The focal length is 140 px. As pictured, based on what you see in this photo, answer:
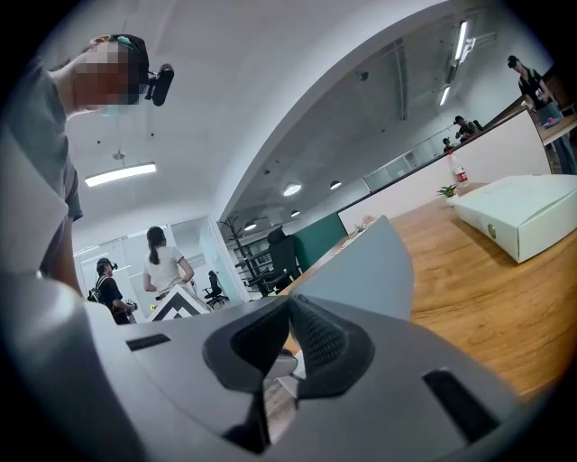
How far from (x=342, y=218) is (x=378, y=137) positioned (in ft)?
17.15

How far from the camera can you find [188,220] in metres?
2.62

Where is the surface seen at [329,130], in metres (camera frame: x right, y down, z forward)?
(1.051, -2.737, 3.248)

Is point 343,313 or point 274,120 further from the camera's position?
point 274,120

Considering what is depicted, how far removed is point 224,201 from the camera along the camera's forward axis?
2606mm

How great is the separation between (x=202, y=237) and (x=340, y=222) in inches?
141.45

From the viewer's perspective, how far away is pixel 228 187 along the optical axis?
7.658ft

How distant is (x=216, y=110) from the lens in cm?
148.8

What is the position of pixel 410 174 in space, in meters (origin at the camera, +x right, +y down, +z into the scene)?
(0.751, -0.342, 0.666)

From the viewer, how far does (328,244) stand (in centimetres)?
124.6

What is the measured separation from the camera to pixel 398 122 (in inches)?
132.07

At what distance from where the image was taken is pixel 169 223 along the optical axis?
91.50 inches

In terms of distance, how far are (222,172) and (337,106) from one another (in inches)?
121.50

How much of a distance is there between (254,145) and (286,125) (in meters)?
0.51

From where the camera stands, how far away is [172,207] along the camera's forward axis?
8.024 feet

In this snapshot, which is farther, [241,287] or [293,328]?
[241,287]

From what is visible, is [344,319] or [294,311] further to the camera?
[294,311]
